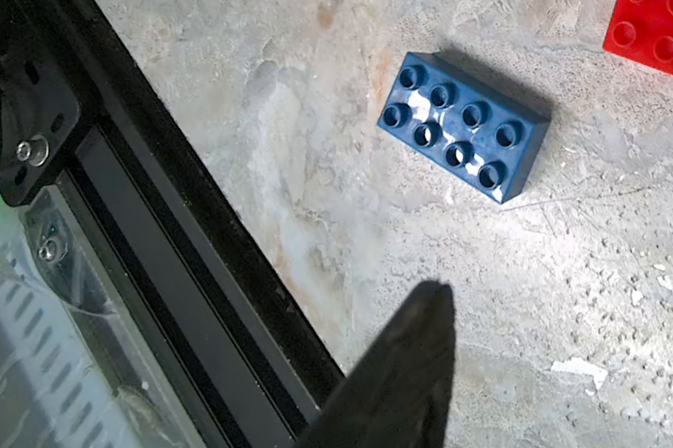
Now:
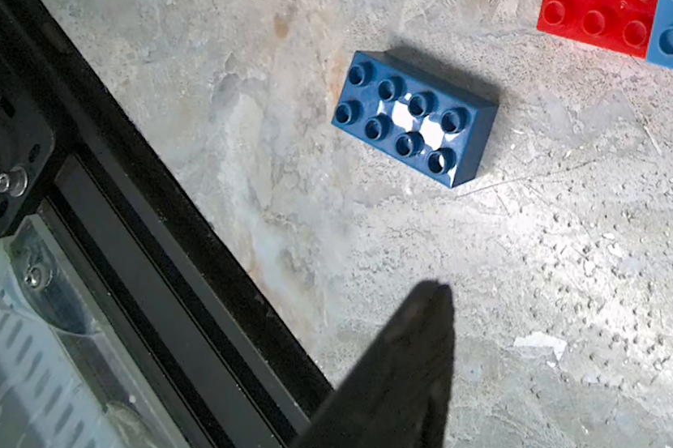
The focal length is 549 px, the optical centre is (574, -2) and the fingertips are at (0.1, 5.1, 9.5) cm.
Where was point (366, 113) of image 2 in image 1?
[415, 118]
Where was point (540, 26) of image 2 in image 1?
[606, 46]
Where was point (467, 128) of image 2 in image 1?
[521, 143]
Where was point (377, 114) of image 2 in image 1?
[426, 120]
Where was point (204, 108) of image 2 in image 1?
[238, 93]
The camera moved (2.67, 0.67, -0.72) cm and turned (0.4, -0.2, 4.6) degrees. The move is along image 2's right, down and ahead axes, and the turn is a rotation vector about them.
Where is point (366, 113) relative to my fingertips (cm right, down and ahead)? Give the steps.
In image 1: (415, 118)
Lens distortion: small
Corrected for the turn = (415, 118) rotated by (-0.4, 0.2, -4.6) degrees = (427, 134)
Disparity in x = 427 − 366 = 61 px
Pixels from centre = 427 − 574 = -147 px
Depth = (focal length × move right − pixels from centre × move ahead) / disparity = (549 × 2.67 − (-147) × (-0.72)) / 61 = (1465.83 − 105.84) / 61 = 1359.99 / 61 = 22.3 cm
Right of the camera ≈ -8.5 cm
Down from the camera ≈ 4.4 cm
From the fingertips = (right, down, depth) − fingertips = (-8.5, 4.4, 22.3) − (0.1, 5.1, 9.5) = (-8.6, -0.7, 12.8) cm
Between the fingers? no
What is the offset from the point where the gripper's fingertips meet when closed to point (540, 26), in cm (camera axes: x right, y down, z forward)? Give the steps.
In image 1: (606, 46)
Lens distortion: small
Corrected for the turn = (606, 46) rotated by (-0.4, 0.2, -4.6) degrees = (612, 47)
Disparity in x = 612 − 540 = 72 px
Pixels from centre = 612 − 574 = 38 px
Depth = (focal length × move right − pixels from centre × move ahead) / disparity = (549 × 2.67 − 38 × (-0.72)) / 72 = (1465.83 − (-27.36)) / 72 = 1493.19 / 72 = 20.7 cm
Right of the camera = (x − centre x) × depth / focal length = (540 − 574) × 20.7 / 549 = -1.3 cm
Down from the camera = (y − centre y) × depth / focal length = (26 − (-2)) × 20.7 / 549 = 1.1 cm
From the fingertips = (right, down, depth) − fingertips = (-1.3, 1.1, 20.7) − (0.1, 5.1, 9.5) = (-1.4, -4.0, 11.2) cm
Between the fingers? no
